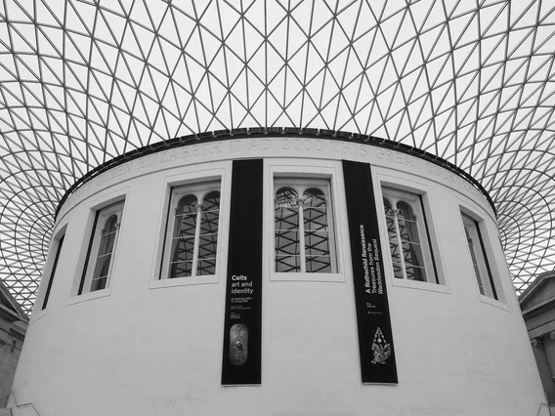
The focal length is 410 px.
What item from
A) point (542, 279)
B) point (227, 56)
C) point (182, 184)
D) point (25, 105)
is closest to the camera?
point (182, 184)

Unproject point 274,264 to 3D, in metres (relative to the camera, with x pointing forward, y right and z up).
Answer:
(18.18, -0.15, -2.51)

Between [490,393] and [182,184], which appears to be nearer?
[490,393]

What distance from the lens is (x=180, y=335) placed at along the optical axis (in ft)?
55.5

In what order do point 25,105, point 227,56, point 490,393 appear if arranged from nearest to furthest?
1. point 490,393
2. point 227,56
3. point 25,105

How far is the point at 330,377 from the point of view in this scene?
15.8 metres

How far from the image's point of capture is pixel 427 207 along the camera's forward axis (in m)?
21.7

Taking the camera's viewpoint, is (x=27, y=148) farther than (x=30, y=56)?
Yes

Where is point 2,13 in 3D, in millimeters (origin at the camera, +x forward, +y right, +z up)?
(24182, -16397, 11622)

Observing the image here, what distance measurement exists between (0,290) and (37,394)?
84.8 ft

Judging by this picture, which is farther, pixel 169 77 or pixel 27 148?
pixel 27 148

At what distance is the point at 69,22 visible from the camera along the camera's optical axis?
24.6 meters

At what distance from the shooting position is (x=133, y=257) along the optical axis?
19586 millimetres

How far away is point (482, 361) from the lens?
1812 centimetres

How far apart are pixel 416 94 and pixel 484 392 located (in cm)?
1861

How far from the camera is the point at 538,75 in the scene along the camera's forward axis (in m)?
28.2

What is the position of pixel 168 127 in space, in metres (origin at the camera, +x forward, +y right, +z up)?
(28.87, -7.74, 5.73)

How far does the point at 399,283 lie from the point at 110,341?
13.1 metres

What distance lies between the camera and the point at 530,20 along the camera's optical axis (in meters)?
24.4

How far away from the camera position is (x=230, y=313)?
16871mm

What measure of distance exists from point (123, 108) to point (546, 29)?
28033mm

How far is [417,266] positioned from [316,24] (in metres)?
15.1

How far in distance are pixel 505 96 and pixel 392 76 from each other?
9.22m
